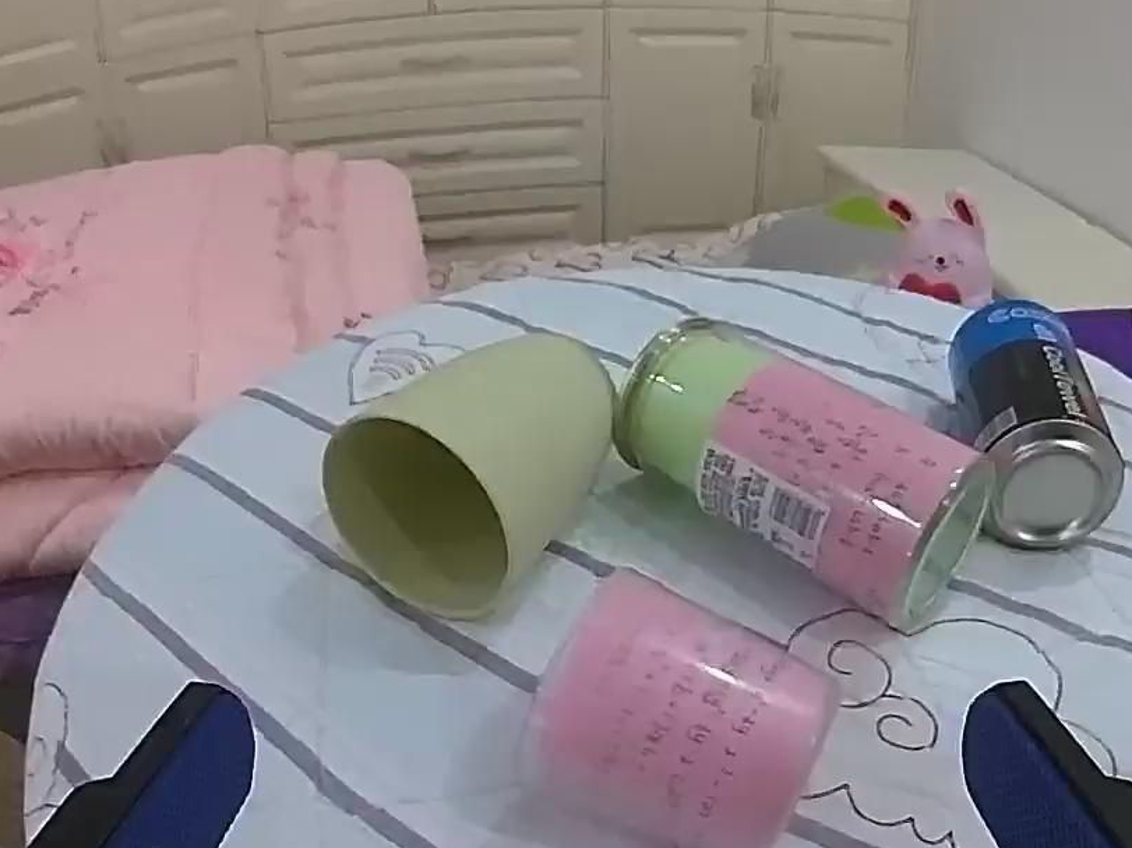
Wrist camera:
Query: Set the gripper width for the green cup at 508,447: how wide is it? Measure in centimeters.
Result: roughly 7.2 cm
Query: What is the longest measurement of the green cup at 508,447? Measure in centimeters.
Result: It comes to about 11.6 cm.
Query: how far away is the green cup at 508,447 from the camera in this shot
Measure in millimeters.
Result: 273 mm.
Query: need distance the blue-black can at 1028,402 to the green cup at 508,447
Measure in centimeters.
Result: I'd say 19.9 cm.
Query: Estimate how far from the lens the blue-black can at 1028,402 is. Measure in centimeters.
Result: Maybe 30.7 cm.
